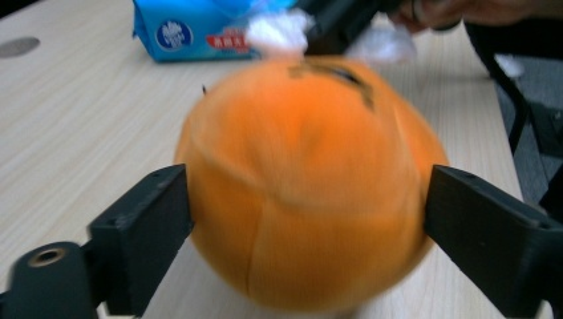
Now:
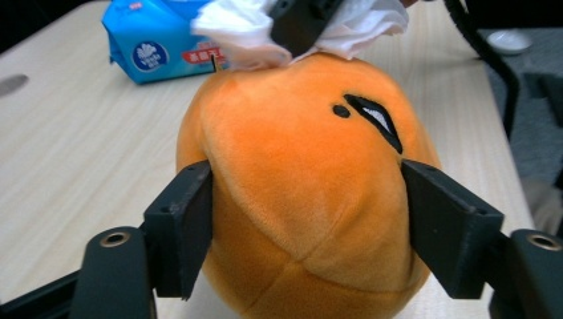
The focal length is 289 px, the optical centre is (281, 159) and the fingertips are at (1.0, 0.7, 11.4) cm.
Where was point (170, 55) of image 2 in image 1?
[195, 36]
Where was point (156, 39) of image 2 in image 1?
[183, 18]
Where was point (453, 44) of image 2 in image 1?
[467, 59]
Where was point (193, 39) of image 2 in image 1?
[220, 23]
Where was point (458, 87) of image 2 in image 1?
[470, 100]
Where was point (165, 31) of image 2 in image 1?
[194, 12]
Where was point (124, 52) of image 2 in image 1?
[148, 28]
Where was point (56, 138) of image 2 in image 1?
[70, 106]
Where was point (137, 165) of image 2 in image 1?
[155, 141]
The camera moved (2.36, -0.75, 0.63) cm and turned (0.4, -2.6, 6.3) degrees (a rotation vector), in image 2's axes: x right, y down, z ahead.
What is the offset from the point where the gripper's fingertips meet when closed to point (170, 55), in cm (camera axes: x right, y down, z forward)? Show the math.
Match in image 1: (195, 36)
Lens distortion: small
Corrected for the turn = (195, 36) rotated by (-0.4, 2.6, -6.3) degrees = (197, 49)
Shift in x = 197 − 170 = 27 px
Pixels from centre = 197 − 281 = -84 px
Depth = (focal length × move right − pixels from centre × move ahead) / shift = (289 × 2.36 − (-84) × 0.63) / 27 = (682.04 − (-52.92)) / 27 = 734.96 / 27 = 27.2 cm
Right of the camera = (x − centre x) × depth / focal length = (170 − 281) × 27.2 / 289 = -10.4 cm
Down from the camera = (y − centre y) × depth / focal length = (55 − 159) × 27.2 / 289 = -9.8 cm
From the fingertips = (right, down, depth) − fingertips = (-10.4, -9.8, 27.2) − (1.0, 0.7, 11.4) = (-11.4, -10.5, 15.8) cm
Between the fingers? no
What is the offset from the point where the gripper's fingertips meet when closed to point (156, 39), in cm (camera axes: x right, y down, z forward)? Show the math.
Match in image 1: (183, 18)
Lens distortion: small
Corrected for the turn = (183, 18) rotated by (-0.4, 2.6, -6.3) degrees = (183, 33)
Shift in x = 183 − 156 = 27 px
Pixels from centre = 183 − 281 = -98 px
Depth = (focal length × move right − pixels from centre × move ahead) / shift = (289 × 2.36 − (-98) × 0.63) / 27 = (682.04 − (-61.74)) / 27 = 743.78 / 27 = 27.5 cm
Right of the camera ≈ -12.1 cm
Down from the camera ≈ -11.6 cm
From the fingertips = (right, down, depth) − fingertips = (-12.1, -11.6, 27.5) − (1.0, 0.7, 11.4) = (-13.1, -12.3, 16.1) cm
Between the fingers? no
